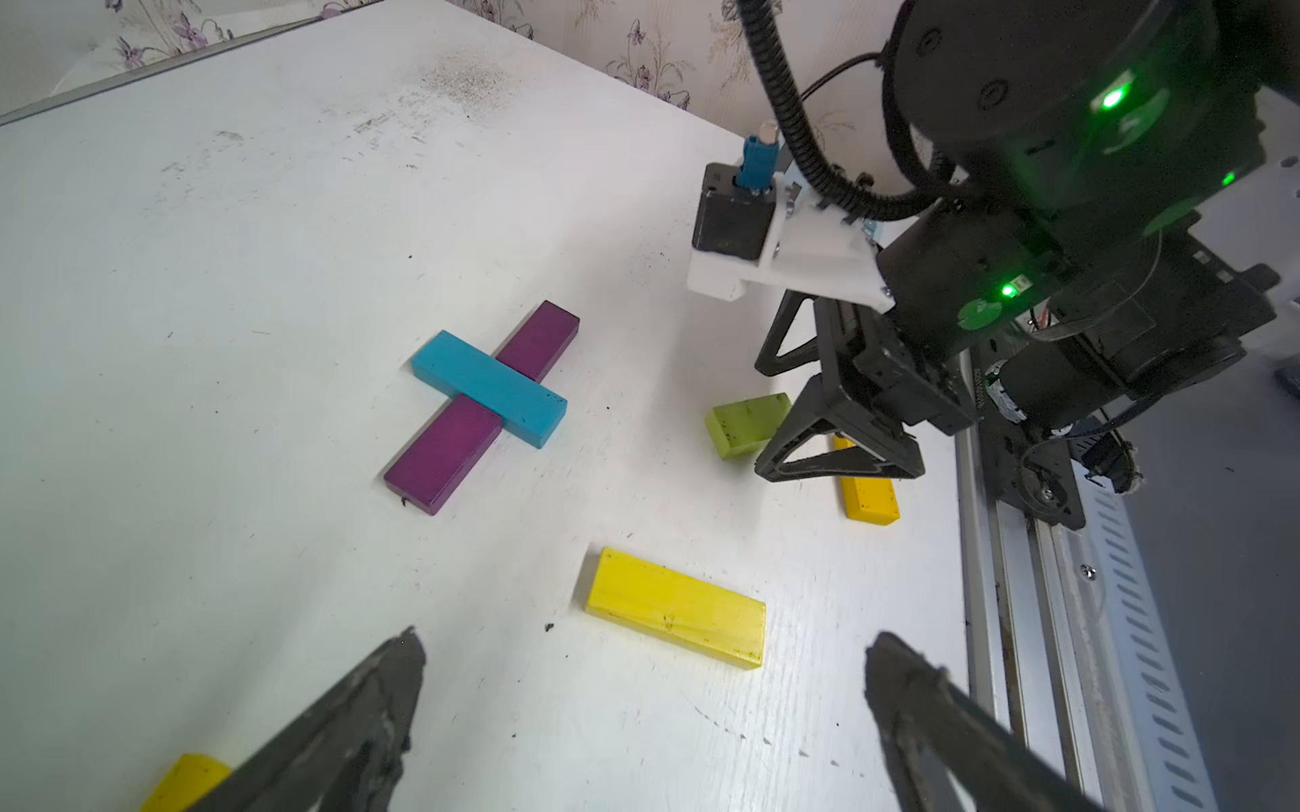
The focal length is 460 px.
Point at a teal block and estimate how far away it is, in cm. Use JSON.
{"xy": [449, 365], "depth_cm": 27.0}
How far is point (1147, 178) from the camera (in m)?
0.13
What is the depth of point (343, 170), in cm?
36.3
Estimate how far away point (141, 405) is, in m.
0.23
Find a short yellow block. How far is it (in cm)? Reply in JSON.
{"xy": [869, 494], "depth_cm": 28.9}
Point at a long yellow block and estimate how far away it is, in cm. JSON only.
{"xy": [665, 604], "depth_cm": 22.7}
